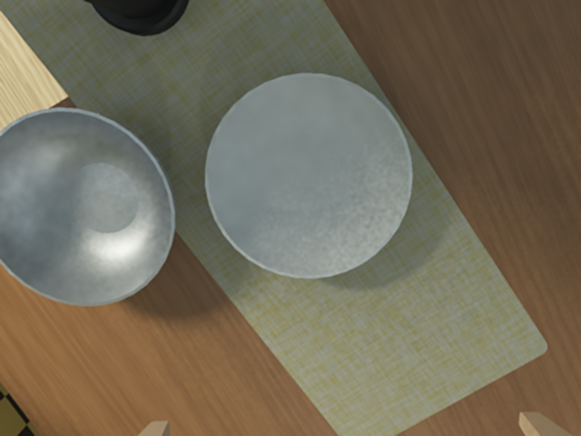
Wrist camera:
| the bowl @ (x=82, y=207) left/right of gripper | Left |
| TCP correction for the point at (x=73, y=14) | 21.3 cm left, 14.9 cm up |
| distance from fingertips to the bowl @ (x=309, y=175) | 33.6 cm |
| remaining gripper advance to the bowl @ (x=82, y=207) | 34.5 cm |
